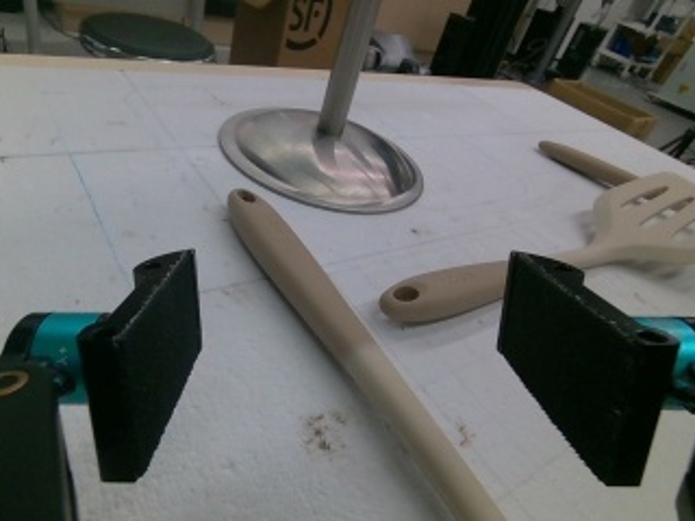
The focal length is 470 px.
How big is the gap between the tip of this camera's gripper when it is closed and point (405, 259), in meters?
0.155

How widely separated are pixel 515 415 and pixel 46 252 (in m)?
0.208

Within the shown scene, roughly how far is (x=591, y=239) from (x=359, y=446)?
269mm

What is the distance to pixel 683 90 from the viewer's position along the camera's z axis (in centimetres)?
390.8

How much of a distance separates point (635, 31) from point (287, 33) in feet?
12.462

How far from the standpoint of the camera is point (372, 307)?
22.6 cm

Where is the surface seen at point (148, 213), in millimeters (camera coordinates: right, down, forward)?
(-101, -24, 231)

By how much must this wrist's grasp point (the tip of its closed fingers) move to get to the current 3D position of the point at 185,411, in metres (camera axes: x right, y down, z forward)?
(-0.054, 0.044, 0.041)

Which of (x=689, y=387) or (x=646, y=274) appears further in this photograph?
(x=646, y=274)

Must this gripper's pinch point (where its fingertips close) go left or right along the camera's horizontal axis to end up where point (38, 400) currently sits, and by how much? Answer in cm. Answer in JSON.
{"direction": "left", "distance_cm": 3.8}

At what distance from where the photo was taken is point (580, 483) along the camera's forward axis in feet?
0.599

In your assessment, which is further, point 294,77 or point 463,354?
point 294,77

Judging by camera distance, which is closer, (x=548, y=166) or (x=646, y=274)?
(x=646, y=274)

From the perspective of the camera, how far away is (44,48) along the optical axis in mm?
1668

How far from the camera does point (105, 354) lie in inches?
2.54

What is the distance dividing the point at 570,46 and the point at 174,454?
418.2cm

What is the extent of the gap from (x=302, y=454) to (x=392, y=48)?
2559mm

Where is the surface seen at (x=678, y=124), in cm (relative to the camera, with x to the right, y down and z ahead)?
(244.5, -100.9, 370.0)

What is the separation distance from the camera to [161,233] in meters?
0.223

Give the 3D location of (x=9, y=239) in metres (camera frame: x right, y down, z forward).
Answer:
(-0.145, -0.009, 0.190)

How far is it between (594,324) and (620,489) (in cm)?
14.5

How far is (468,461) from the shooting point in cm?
17.5

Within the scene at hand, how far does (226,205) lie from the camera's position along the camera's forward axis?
0.257m

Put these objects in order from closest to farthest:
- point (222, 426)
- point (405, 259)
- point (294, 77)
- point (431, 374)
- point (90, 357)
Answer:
point (90, 357) → point (222, 426) → point (431, 374) → point (405, 259) → point (294, 77)

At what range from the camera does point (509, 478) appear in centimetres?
17.4

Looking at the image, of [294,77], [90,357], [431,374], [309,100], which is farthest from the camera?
[294,77]

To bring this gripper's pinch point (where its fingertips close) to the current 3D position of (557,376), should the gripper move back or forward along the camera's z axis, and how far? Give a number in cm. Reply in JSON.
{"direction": "back", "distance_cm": 2.4}
